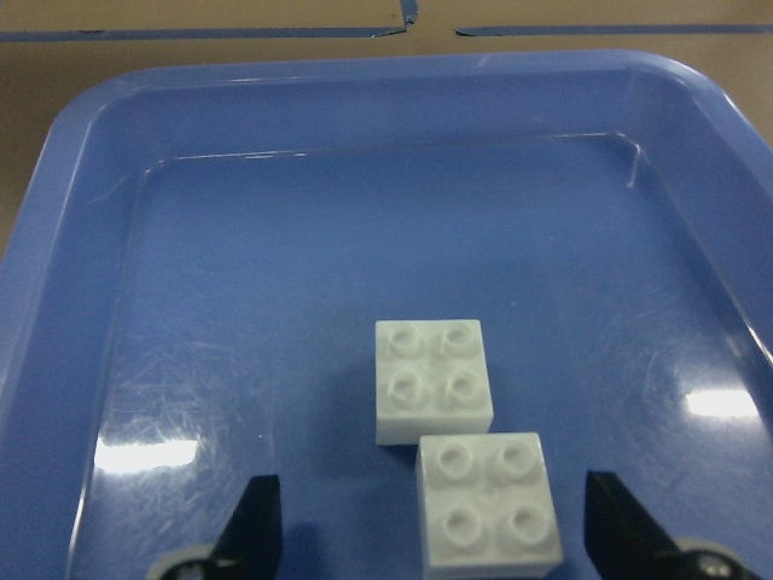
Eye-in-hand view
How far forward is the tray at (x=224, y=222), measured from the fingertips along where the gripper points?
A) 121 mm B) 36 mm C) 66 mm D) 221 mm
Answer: C
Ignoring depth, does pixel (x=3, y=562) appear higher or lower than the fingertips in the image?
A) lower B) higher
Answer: A
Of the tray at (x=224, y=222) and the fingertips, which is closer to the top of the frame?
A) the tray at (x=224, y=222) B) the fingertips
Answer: A
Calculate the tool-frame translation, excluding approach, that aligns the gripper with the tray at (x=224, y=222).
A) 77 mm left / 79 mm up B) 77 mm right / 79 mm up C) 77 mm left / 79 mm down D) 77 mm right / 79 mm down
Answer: A
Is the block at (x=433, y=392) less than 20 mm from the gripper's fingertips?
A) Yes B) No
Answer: B
